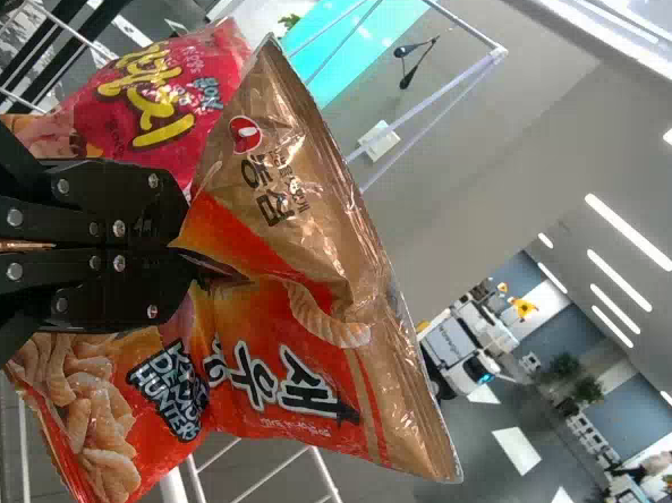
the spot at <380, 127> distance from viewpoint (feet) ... 5
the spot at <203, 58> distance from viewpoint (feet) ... 1
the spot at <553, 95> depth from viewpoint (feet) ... 4
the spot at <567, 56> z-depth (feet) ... 4
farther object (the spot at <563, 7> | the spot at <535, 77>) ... spot at <535, 77>
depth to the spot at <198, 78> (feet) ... 1
